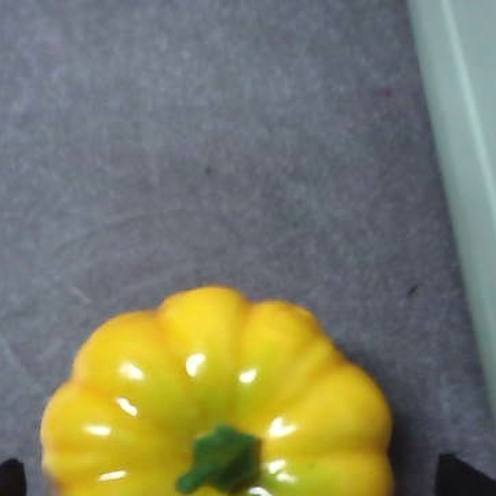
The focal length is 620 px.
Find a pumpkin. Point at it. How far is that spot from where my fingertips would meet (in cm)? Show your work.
Where the fingertips would meet: at (235, 477), depth ≈ 12.3 cm
Pumpkin: at (219, 470), depth ≈ 11.8 cm
Forward = object depth - fingertip depth = 11.8 - 12.3 = -0.5 cm
Right of the fingertips ≈ -0.3 cm
Down from the fingertips ≈ -0.3 cm
Distance = √(forward² + right² + down²) = √((-0.5)² + (-0.3)² + (-0.3)²) = 0.7 cm
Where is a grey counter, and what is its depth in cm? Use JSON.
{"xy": [193, 166], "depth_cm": 19.9}
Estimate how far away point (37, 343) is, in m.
0.185
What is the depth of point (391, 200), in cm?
19.5
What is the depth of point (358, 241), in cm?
19.1
